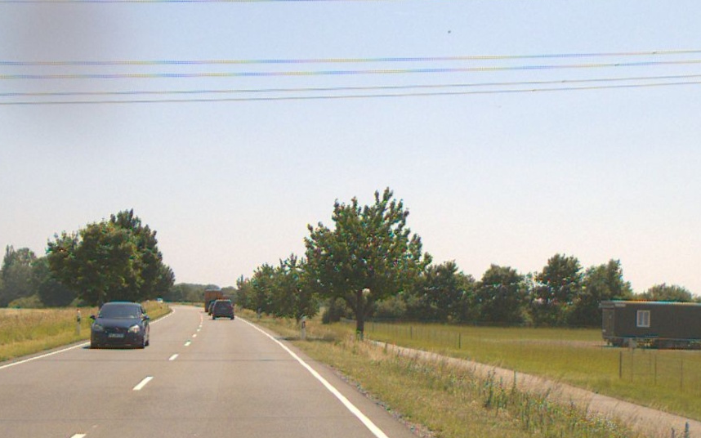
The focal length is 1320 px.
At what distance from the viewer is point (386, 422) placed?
56.3 ft

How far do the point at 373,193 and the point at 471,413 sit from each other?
4007 centimetres

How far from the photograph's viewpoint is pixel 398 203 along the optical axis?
59.4 meters

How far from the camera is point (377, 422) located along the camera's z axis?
17.1 metres

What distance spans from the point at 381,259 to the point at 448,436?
137 feet

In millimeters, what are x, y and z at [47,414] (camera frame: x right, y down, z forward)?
(-4125, 2535, 17723)

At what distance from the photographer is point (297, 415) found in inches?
717

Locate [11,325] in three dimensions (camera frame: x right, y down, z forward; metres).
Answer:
(-12.59, 3.76, 48.44)

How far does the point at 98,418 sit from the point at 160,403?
2634 millimetres

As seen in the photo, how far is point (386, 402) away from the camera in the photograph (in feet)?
67.2

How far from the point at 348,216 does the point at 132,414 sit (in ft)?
131

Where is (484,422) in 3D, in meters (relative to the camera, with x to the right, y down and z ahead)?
(1.83, 2.65, 17.93)

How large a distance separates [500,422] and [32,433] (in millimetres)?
6572

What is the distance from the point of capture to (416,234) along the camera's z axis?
59.6 m

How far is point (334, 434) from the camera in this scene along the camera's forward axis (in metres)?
15.6

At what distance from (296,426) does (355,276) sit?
40877 mm

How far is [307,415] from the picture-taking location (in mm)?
18206

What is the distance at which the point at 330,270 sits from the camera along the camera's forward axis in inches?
2263
